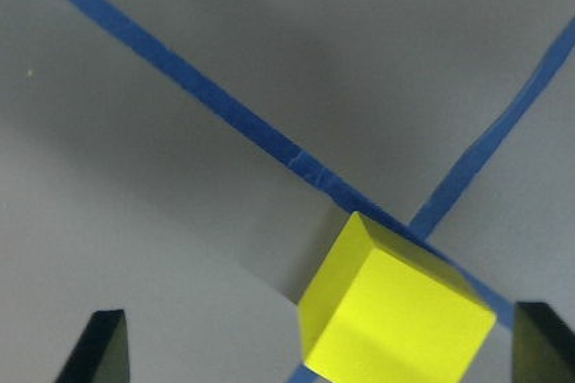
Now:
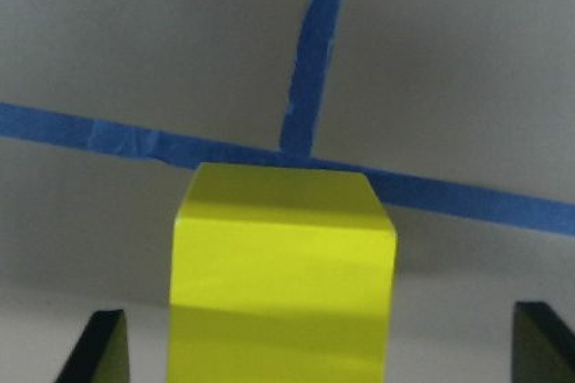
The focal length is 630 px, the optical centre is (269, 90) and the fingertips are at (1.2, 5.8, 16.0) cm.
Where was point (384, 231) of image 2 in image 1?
[489, 312]
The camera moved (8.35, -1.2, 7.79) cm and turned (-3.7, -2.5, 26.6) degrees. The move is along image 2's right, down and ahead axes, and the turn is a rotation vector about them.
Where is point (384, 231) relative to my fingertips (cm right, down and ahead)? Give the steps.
In image 1: (489, 312)
Lens distortion: small
With the camera's turn undone = (489, 312) rotated by (3.7, 2.5, -26.6) degrees = (584, 145)
Disparity in x = 584 - 384 = 200 px
Pixels from centre = 584 - 269 = 315 px
Depth = (focal length * move right - pixels from centre * move ahead) / disparity = (630 * 8.35 - 315 * 7.79) / 200 = (5260.5 - 2453.85) / 200 = 2806.65 / 200 = 14.0 cm
Right of the camera = (x - centre x) * depth / focal length = (384 - 269) * 14.0 / 630 = 2.6 cm
Down from the camera = (y - centre y) * depth / focal length = (231 - 90) * 14.0 / 630 = 3.1 cm
Offset = (right, down, depth) - fingertips = (2.6, 3.1, 14.0) - (1.2, 5.8, 16.0) = (1.4, -2.7, -2.0) cm
Between the fingers? no
